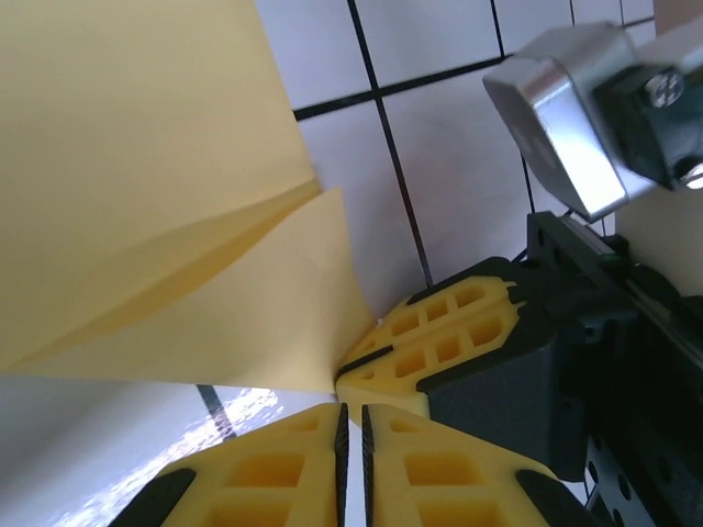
Q1. Would you say pixel x=655, y=506 lies more than 20cm from where the camera is? Answer yes or no.
A1. No.

Q2. What distance separates pixel x=565, y=188 from the camera?
A2. 10.7cm.

Q3. Find the real distance, not the image one, between pixel x=96, y=327 and pixel x=655, y=506.
A3. 14.2cm.

Q4. Judging from the image, how far is pixel x=565, y=188 from pixel x=204, y=441?
A4. 11.6cm.

Q5. If I'm looking through this camera, how far away is pixel x=416, y=331?
A5. 14.2cm.

Q6. Is distance camera to pixel x=96, y=327 smaller than 4cm? Answer yes or no.
A6. No.

Q7. Camera distance of pixel x=387, y=457?
A7. 6.7cm.

